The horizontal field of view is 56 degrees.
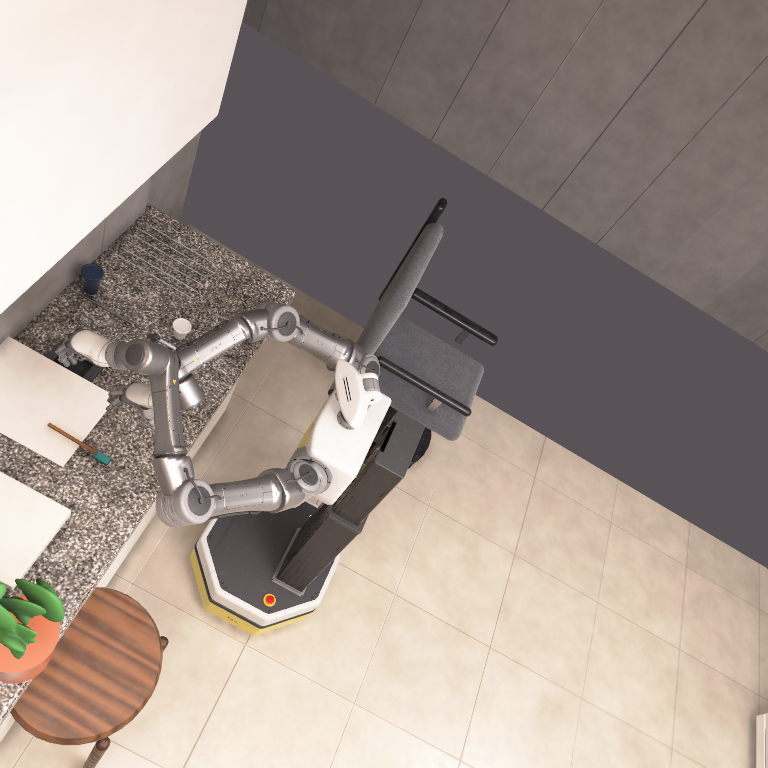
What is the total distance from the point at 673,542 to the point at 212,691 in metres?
2.650

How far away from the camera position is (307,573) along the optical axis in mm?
2603

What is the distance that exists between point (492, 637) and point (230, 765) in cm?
127.3

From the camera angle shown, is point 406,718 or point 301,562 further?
point 406,718

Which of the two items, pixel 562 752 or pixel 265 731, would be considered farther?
pixel 562 752

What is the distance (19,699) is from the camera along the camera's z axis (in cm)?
187.8

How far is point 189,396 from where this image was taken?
5.684ft

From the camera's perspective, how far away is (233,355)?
2435mm

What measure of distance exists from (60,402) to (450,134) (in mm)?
3816

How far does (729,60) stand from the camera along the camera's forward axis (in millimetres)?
4178

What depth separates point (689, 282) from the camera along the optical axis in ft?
17.315

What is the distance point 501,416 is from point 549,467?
1.259 ft

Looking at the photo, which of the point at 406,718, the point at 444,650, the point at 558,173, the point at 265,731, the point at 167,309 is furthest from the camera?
the point at 558,173

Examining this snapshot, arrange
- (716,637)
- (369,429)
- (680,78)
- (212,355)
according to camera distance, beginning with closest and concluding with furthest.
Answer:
(212,355)
(369,429)
(716,637)
(680,78)

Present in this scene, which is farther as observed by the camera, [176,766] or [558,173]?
[558,173]

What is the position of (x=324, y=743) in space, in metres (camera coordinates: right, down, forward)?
(-0.229, 1.383, 2.748)

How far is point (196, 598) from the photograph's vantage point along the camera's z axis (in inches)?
112.08

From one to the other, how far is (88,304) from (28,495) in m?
0.695

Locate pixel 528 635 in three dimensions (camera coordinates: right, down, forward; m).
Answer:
(0.677, 1.178, 3.345)

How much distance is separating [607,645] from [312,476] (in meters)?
2.267

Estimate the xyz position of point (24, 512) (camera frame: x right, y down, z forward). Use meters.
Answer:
(-0.943, 0.337, 1.874)

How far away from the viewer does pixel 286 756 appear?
8.766 feet

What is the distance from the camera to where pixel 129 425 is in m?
2.154
